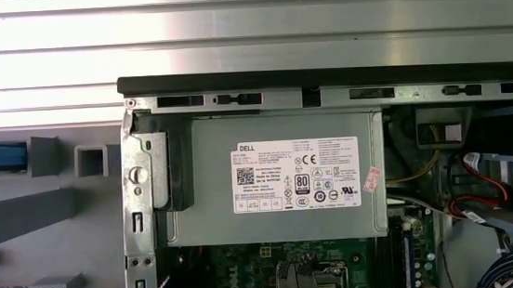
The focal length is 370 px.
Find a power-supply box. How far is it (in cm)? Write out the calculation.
Position in the image: (273, 176)
Edge pixels: (272, 115), (278, 240)
Size in the image = sqrt((278 - 272)**2 + (240 - 115)**2) = 125 px
Physical size ~ 7.5 cm
Depth = focal length * physical size / size in the image = 370 * 7.5 / 125 = 22.2 cm
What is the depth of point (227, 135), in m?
0.221
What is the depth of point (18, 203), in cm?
28.4
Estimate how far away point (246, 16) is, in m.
0.384
